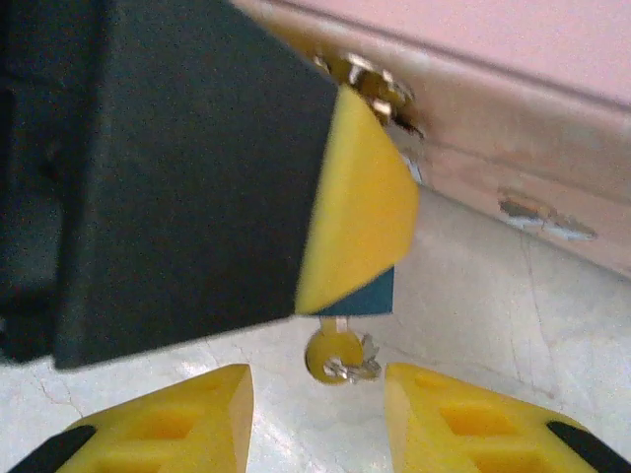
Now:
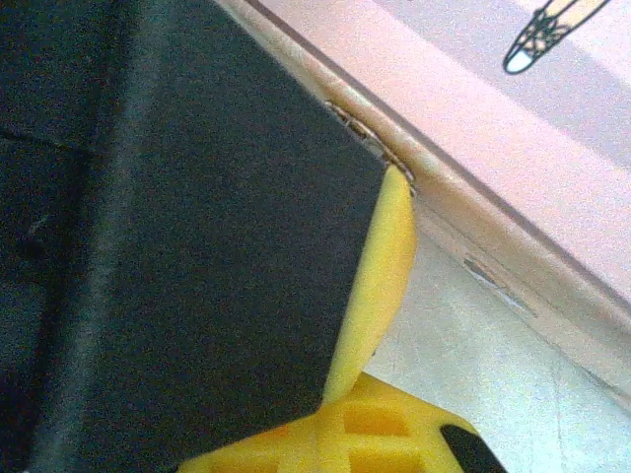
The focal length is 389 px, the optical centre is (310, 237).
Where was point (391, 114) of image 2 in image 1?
moved
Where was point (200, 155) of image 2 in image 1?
moved
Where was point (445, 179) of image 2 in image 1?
moved
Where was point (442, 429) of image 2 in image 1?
on the gripper
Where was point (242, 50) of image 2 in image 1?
moved
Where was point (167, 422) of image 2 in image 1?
on the gripper
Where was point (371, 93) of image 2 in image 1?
moved
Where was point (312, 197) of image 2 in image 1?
moved
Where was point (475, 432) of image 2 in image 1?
on the gripper
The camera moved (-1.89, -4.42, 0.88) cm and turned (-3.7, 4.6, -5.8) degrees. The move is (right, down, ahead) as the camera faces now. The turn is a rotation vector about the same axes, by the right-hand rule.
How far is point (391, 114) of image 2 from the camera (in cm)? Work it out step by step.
Match in image 1: it moved, so can't triangulate
Depth: about 6.5 cm
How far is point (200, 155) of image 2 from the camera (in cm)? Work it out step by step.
Match in image 1: it moved, so can't triangulate
Depth: about 4.0 cm
